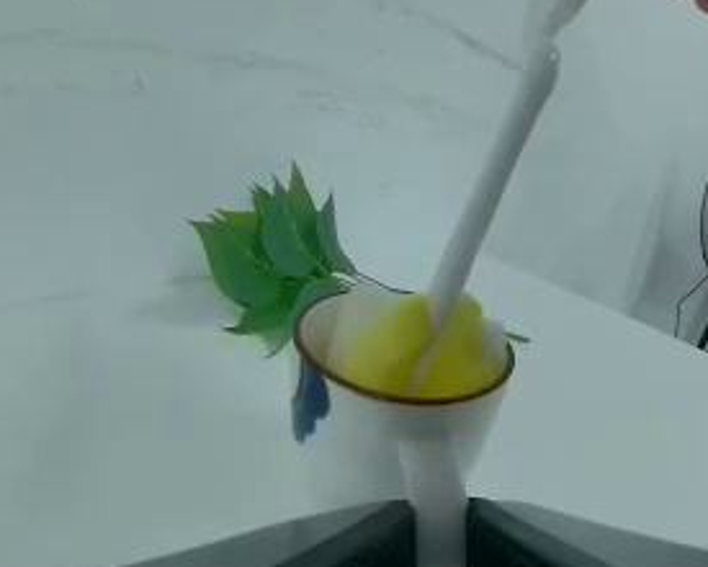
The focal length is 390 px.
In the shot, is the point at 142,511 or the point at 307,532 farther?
the point at 142,511

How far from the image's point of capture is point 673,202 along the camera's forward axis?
4.930ft

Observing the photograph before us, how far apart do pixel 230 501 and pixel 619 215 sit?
1319 mm

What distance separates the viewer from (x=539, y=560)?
0.062 metres

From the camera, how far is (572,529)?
70 millimetres

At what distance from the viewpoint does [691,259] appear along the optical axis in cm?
145.8

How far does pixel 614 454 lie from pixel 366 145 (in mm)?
409

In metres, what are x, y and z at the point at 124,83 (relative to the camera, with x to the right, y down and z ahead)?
(-0.196, -0.166, 0.300)

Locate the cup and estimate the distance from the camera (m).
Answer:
(397, 423), 0.112 m

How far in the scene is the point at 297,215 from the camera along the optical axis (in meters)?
0.347

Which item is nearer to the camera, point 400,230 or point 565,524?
point 565,524

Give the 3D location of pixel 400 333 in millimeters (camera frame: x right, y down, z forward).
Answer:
(14, 16, 122)

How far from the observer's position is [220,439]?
0.718ft

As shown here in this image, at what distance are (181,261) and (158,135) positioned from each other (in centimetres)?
12.2

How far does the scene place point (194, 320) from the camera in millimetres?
337

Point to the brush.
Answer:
[498, 163]

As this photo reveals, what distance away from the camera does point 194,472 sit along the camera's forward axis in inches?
7.69

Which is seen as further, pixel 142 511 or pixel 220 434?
pixel 220 434

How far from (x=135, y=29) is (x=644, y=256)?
6.421 feet
